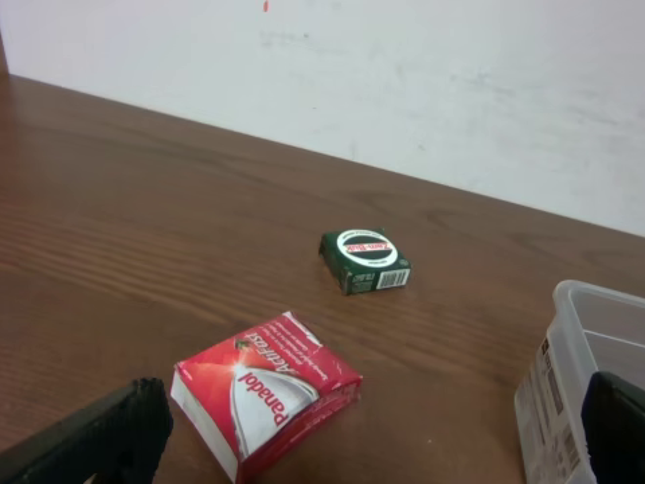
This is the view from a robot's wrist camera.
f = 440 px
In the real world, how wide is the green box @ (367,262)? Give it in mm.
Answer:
68 millimeters
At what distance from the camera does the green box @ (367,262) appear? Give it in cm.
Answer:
37.5 centimeters
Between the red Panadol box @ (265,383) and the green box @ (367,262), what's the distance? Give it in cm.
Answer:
15.8 centimeters
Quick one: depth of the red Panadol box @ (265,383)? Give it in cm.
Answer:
24.1 centimeters
